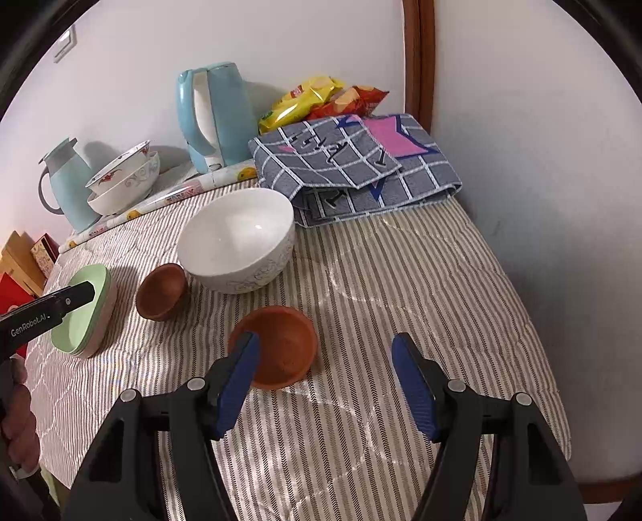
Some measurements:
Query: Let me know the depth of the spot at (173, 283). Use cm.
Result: Roughly 24.2 cm.
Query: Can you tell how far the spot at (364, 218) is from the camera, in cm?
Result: Roughly 29.7 cm.
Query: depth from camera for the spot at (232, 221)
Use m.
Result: Roughly 0.264 m.
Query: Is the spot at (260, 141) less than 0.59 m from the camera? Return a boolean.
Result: True
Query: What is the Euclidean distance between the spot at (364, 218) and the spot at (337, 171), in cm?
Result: Roughly 7.2 cm.
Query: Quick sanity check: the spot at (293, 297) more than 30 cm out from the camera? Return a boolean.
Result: False
